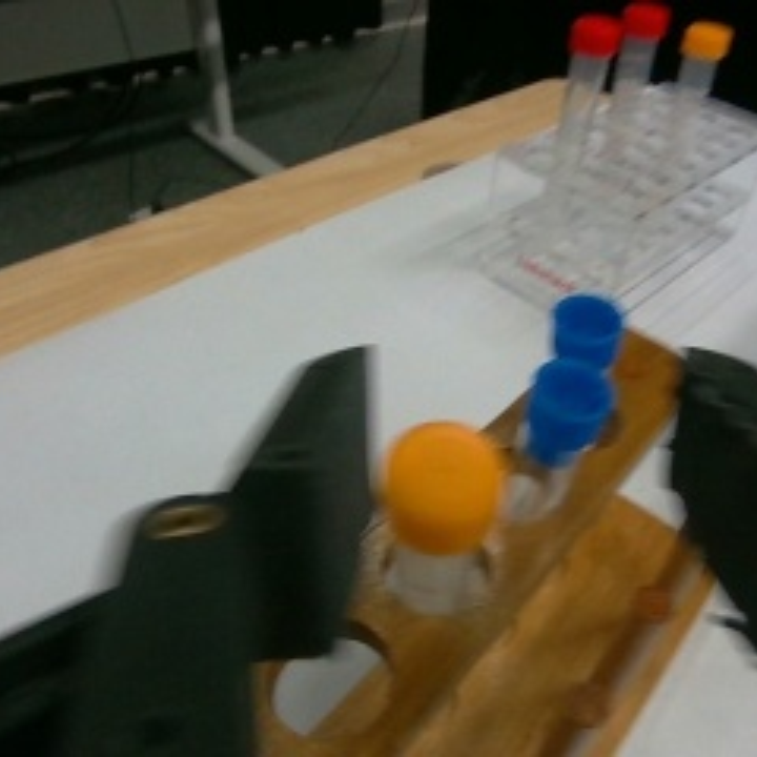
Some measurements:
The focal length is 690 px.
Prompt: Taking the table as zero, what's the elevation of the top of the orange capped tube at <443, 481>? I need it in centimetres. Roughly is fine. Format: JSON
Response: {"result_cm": 13}

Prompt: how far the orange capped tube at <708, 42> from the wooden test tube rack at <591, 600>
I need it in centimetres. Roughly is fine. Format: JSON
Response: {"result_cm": 28}

